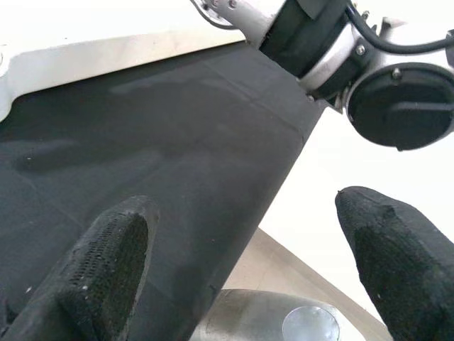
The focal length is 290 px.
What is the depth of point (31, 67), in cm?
20.1
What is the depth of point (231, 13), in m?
0.19
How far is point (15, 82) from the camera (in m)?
0.20
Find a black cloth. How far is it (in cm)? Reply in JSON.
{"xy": [202, 131], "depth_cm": 28.1}
